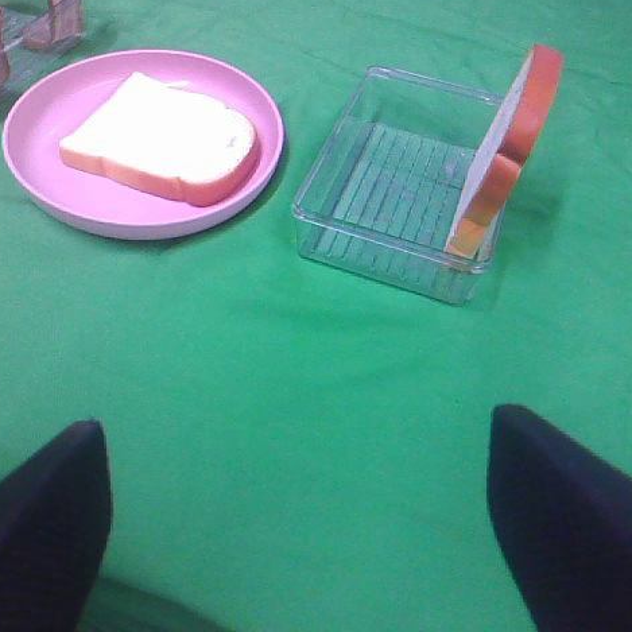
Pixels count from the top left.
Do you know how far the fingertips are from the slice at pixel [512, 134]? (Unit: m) 0.326
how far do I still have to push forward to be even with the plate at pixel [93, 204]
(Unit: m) 0.378
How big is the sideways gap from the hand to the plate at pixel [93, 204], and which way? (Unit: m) left: 0.134
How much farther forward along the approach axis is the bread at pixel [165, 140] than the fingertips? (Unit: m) 0.406
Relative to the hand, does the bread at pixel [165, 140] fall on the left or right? left
